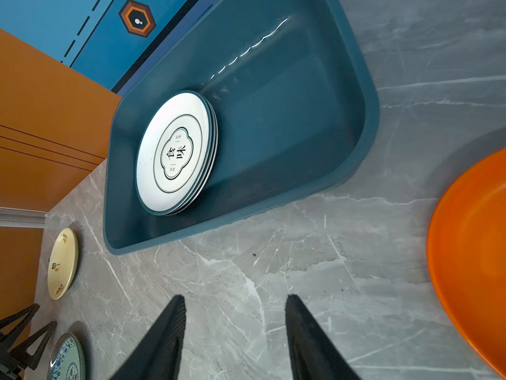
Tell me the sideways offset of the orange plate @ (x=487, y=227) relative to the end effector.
16.9 centimeters to the right
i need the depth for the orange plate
approximately 14.1 centimeters
